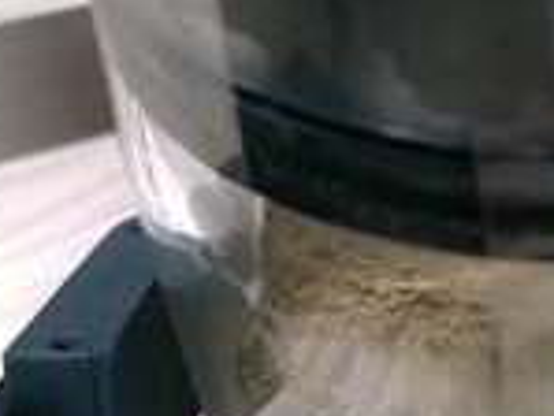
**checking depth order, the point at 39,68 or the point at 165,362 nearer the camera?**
Weighing the point at 39,68 against the point at 165,362 for camera distance, the nearer is the point at 165,362.

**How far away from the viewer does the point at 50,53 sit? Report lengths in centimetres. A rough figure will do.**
In camera coordinates, the point at 50,53 has a depth of 36 cm.

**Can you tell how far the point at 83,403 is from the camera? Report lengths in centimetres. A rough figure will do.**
Along the camera's viewing axis, the point at 83,403 is 7 cm out.

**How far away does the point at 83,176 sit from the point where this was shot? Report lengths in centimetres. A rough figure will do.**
The point at 83,176 has a depth from the camera of 31 cm.

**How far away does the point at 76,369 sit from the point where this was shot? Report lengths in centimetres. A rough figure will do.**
In camera coordinates, the point at 76,369 has a depth of 7 cm.

